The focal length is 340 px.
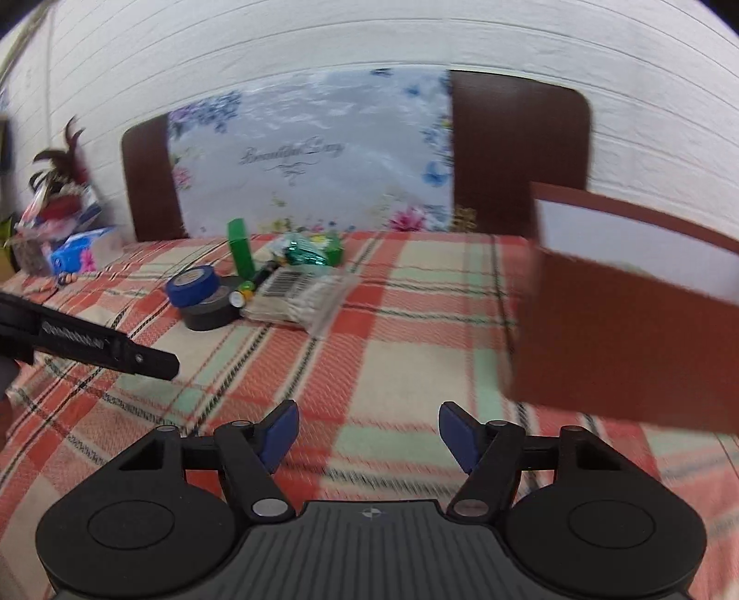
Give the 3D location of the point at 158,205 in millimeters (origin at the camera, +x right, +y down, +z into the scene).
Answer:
(-423, -236, 548)

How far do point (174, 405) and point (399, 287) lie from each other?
0.749 ft

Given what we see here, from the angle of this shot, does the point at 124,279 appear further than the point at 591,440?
Yes

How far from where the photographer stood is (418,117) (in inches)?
15.91

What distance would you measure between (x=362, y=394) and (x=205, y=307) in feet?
0.589

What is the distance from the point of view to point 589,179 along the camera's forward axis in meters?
0.409

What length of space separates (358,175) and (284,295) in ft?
0.877

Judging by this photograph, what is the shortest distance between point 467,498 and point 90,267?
2.187 ft

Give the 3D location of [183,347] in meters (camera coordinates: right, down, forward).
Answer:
(-0.167, 0.020, 0.269)

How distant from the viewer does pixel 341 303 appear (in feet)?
0.986

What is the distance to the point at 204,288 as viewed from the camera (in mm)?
303

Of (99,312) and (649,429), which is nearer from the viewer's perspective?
(649,429)

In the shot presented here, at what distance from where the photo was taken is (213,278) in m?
0.314

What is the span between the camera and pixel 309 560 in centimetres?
4.3

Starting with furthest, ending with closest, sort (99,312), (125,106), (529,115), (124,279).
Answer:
(125,106), (124,279), (529,115), (99,312)

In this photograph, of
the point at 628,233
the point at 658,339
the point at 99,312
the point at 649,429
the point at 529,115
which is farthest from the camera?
the point at 529,115

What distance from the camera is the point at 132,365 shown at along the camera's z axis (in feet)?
0.514

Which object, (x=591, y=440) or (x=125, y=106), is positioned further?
(x=125, y=106)

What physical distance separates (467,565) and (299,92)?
541 mm

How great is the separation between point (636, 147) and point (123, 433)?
69.8cm

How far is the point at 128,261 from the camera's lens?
482mm

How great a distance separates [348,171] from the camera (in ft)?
1.517

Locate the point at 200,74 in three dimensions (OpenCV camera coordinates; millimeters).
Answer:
(-301, -436, 418)
